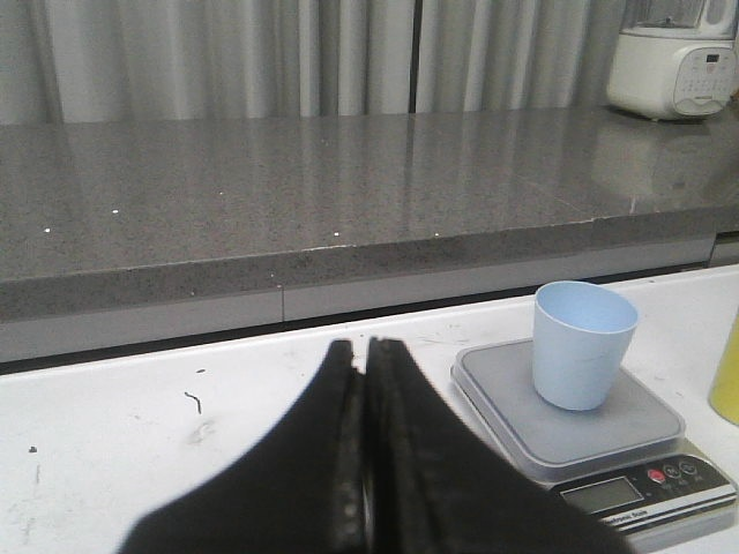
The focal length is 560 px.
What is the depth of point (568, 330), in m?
0.413
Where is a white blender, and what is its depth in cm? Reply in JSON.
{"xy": [673, 68], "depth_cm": 111.9}
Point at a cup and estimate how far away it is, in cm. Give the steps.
Pixel: (604, 317)
Edge pixels: (581, 410), (587, 283)
Apparent size = √((587 − 581)² + (410 − 283)²) = 127 px
Physical size ≈ 10.1 cm
Depth = focal length × physical size / apparent size = 560 × 10.1 / 127 = 44.5 cm
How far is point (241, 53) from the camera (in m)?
1.085
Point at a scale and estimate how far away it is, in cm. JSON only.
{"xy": [619, 461], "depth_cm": 42.3}
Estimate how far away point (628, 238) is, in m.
0.705
